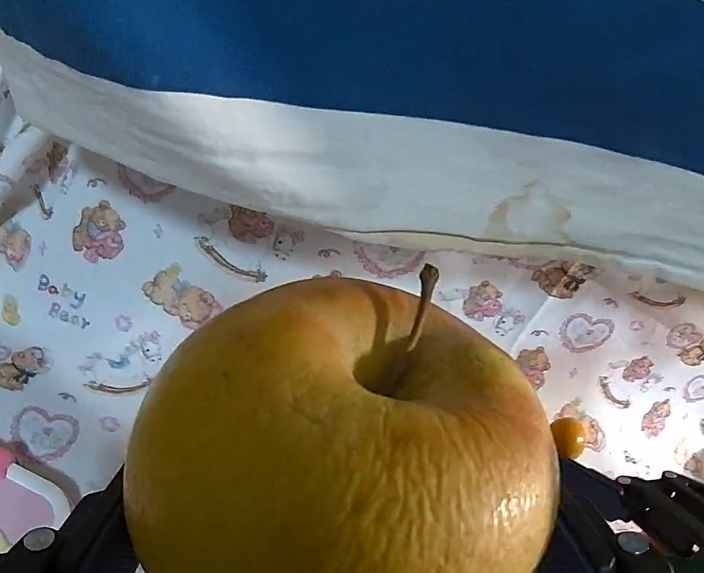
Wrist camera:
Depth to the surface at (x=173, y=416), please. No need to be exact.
About 69 millimetres from the camera.
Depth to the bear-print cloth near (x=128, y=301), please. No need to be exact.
About 234 millimetres from the camera.
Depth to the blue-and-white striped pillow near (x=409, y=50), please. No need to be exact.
About 122 millimetres from the camera.
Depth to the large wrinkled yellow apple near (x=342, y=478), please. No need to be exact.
About 59 millimetres from the camera.
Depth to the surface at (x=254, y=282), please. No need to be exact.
About 241 millimetres from the camera.
